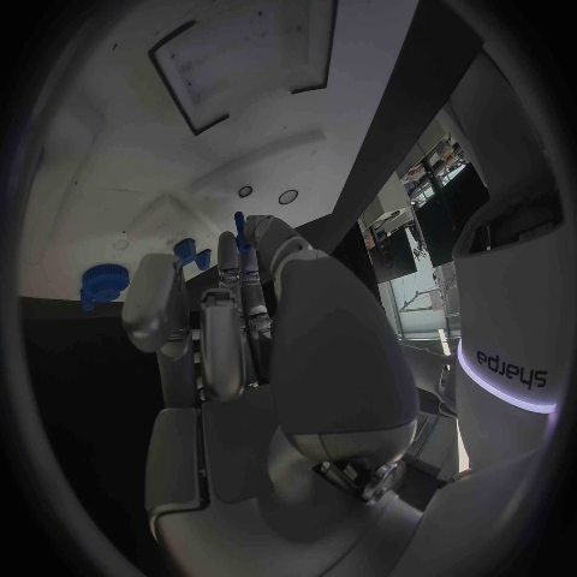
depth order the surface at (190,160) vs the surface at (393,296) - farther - The surface at (393,296)
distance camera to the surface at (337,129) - 10 centimetres
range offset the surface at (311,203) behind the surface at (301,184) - 5 centimetres
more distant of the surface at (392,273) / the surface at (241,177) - The surface at (392,273)
